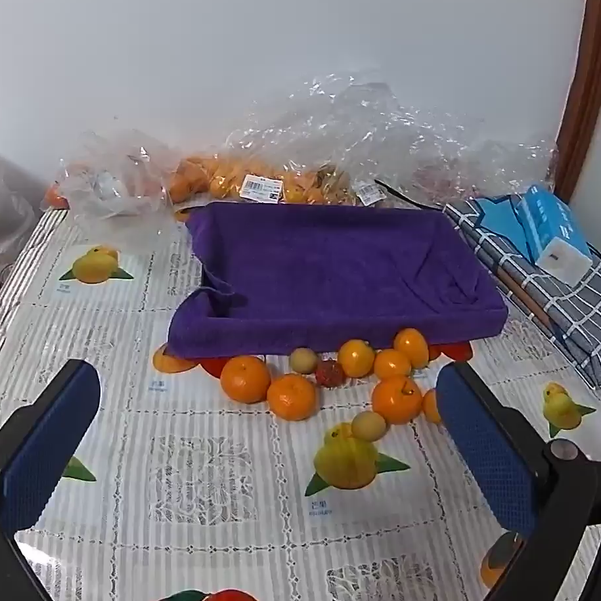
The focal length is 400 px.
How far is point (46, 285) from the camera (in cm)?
41.3
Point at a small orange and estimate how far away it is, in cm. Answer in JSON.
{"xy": [244, 378], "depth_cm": 31.7}
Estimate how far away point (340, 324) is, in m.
0.36
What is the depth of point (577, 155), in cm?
64.8
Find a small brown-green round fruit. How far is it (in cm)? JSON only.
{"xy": [368, 425], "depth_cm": 29.4}
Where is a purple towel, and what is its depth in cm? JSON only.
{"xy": [316, 277], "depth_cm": 45.8}
